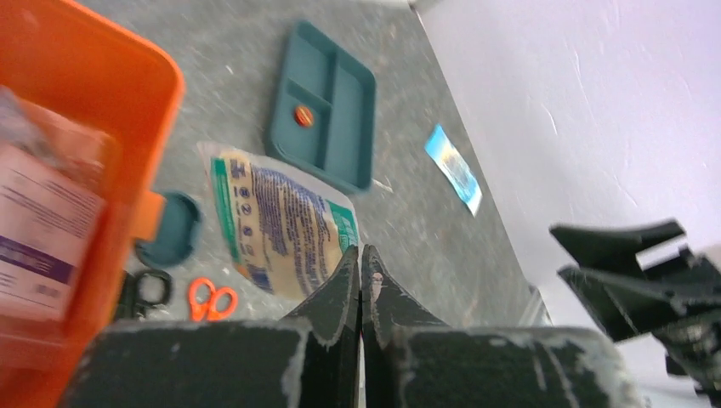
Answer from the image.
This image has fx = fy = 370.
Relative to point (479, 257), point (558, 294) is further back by 0.145 metres.
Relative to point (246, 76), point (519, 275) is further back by 0.407 metres.
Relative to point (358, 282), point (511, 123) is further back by 0.698 metres.
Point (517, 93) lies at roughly 0.776 metres from the camera.
